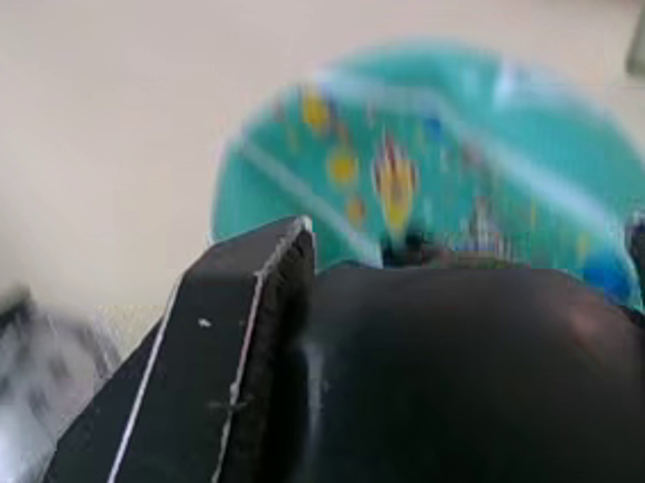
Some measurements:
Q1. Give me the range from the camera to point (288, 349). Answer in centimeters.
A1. 7.6 cm

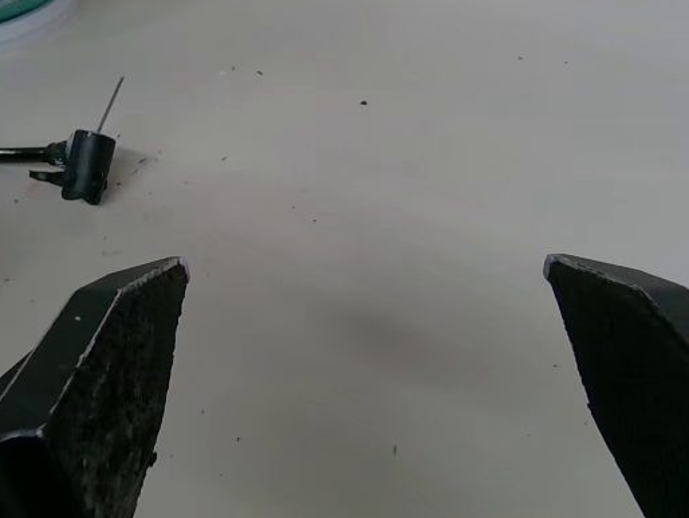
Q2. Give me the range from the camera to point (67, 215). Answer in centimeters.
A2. 22.0 cm

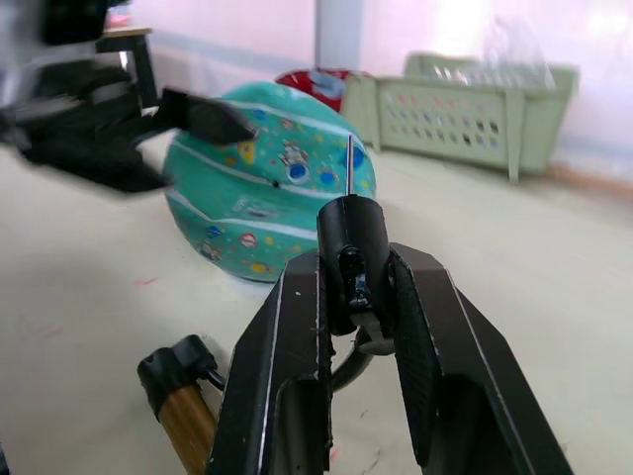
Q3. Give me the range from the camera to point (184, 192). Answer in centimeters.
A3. 30.8 cm

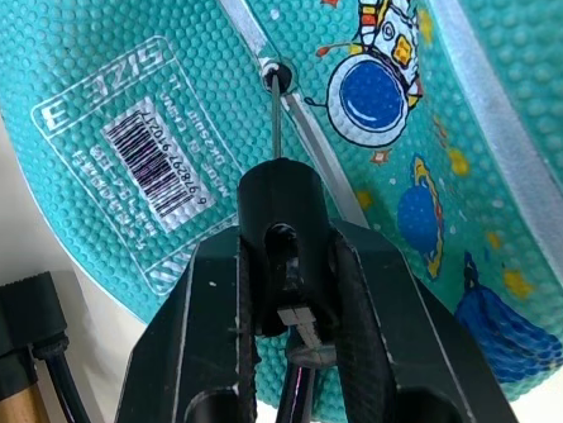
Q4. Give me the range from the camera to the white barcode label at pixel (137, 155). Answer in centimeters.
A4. 11.8 cm

